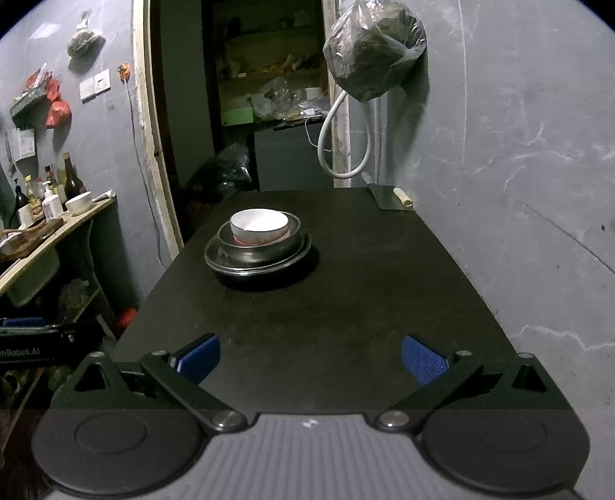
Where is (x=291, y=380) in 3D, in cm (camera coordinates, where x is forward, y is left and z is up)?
(25.8, 2.0, -10.9)

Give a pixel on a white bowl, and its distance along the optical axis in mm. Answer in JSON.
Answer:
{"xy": [259, 226], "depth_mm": 397}

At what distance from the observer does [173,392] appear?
64mm

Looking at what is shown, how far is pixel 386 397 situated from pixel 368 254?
263 millimetres

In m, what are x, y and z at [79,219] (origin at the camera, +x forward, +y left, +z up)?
(0.787, 0.856, 0.173)

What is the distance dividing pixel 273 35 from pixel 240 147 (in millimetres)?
918

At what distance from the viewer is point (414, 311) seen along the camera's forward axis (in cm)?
33.1

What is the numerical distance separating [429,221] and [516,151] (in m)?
0.299

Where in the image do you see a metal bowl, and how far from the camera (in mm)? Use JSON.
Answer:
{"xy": [261, 250], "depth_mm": 383}

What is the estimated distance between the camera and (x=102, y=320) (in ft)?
3.701

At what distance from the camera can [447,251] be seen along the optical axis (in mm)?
449

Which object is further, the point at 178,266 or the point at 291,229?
the point at 178,266

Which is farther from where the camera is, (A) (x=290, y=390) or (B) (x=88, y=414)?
(A) (x=290, y=390)

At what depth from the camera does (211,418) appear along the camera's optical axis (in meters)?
0.054

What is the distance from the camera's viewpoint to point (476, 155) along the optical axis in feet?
1.072

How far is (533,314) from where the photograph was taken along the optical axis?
23.5 cm

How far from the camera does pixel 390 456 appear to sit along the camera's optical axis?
0.043 metres

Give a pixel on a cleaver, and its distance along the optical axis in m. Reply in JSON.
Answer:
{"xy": [391, 198], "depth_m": 0.668}

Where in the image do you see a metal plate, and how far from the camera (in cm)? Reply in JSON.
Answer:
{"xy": [218, 264], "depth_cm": 39.7}

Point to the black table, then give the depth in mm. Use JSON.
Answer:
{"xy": [346, 307], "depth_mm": 345}

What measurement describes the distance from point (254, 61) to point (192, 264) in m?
1.961

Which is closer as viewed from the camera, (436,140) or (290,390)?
(290,390)
